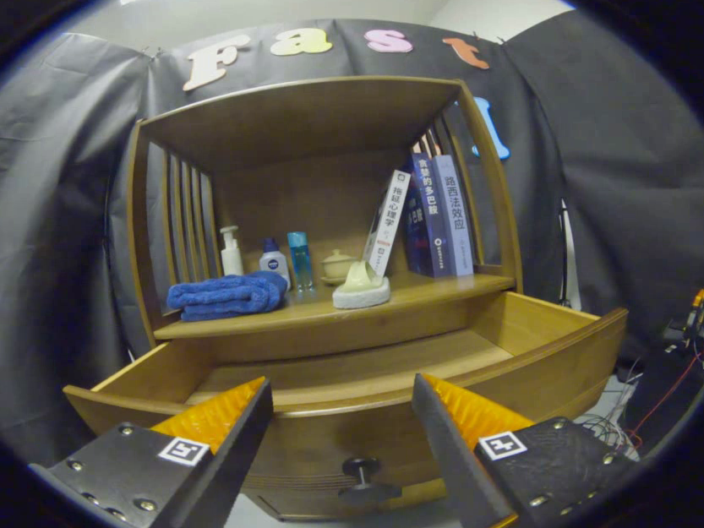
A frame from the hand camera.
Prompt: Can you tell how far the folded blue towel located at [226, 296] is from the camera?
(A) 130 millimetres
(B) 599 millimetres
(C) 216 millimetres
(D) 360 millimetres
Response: (D)

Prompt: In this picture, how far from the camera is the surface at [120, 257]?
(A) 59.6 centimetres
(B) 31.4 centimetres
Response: (A)

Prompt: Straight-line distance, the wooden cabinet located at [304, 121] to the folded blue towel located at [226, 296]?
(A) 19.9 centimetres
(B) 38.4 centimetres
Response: (B)

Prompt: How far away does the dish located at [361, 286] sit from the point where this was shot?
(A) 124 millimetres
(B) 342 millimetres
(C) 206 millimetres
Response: (B)

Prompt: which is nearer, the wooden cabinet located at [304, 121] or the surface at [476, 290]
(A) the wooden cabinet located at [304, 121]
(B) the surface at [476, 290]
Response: (B)

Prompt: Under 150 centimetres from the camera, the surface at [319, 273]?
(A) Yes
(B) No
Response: (A)

